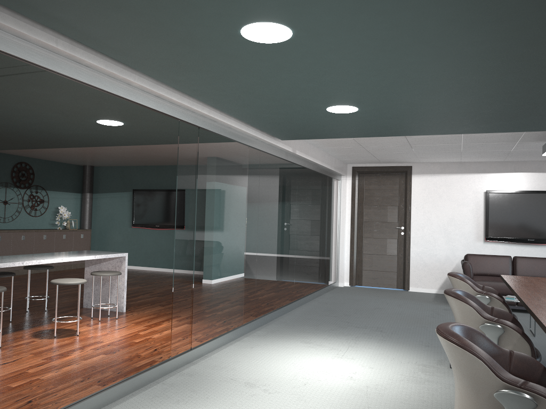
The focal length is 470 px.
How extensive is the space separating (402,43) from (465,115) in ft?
5.69

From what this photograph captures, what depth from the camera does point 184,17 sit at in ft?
6.88

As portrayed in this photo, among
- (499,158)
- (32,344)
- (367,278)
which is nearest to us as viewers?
(32,344)

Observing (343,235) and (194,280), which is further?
(343,235)

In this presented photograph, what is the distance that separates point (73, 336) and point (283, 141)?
295cm

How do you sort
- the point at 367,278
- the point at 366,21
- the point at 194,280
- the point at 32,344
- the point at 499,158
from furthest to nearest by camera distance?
1. the point at 367,278
2. the point at 499,158
3. the point at 32,344
4. the point at 194,280
5. the point at 366,21

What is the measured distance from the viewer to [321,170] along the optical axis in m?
7.18

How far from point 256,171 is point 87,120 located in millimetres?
1706

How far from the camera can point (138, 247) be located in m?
10.1

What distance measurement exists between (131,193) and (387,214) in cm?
543

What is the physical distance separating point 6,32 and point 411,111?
2.79 m

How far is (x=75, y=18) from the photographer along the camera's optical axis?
2.15m

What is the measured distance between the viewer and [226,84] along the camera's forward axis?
3.13 m

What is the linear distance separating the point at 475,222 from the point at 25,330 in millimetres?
6582

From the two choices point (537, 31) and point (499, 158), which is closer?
point (537, 31)

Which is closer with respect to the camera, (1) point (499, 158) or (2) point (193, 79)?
(2) point (193, 79)

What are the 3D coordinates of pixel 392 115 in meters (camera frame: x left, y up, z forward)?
(-0.98, 0.73, 3.90)

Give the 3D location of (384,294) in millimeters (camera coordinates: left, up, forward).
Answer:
(-1789, -1447, 7572)

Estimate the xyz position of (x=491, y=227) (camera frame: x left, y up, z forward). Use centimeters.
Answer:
(-348, -37, 753)

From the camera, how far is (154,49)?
2.51m

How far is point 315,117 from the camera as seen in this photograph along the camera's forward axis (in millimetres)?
4064

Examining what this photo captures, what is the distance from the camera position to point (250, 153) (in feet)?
15.7

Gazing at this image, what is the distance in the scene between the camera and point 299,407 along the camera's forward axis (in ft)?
9.53
